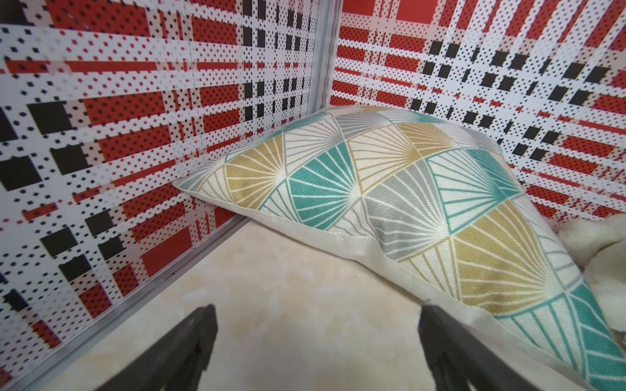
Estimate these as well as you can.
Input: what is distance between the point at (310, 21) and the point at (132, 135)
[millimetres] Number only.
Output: 354
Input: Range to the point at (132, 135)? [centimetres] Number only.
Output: 21.7
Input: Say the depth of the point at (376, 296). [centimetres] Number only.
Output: 27.1
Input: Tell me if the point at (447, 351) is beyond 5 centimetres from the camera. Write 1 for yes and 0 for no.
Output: 1
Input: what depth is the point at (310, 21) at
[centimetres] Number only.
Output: 40.7
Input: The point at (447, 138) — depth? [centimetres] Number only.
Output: 24.7
